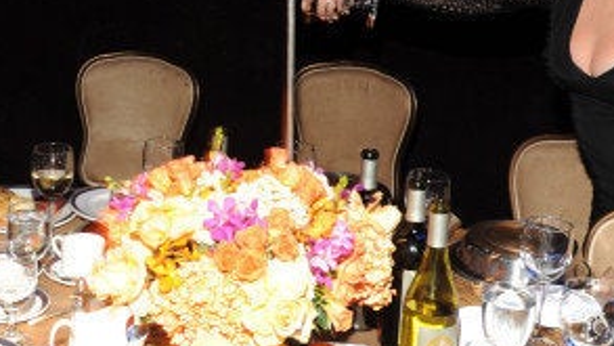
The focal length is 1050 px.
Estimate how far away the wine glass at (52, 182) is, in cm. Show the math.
Edges: (52, 141), (52, 214)
Physical span: about 16.4 cm
Apparent span = 214 - 141 = 73 px
Distance = focal length * physical span / apparent span = 1050 * 16.4 / 73 = 235.9 cm
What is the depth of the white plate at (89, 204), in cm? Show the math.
Edges: (71, 200), (110, 200)
Physical span: about 9.8 cm
Apparent span = 110 - 71 = 39 px
Distance = focal length * physical span / apparent span = 1050 * 9.8 / 39 = 263.8 cm
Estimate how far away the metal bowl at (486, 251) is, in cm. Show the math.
Edges: (451, 249), (523, 249)
Physical span: about 15.4 cm
Apparent span = 523 - 451 = 72 px
Distance = focal length * physical span / apparent span = 1050 * 15.4 / 72 = 224.6 cm
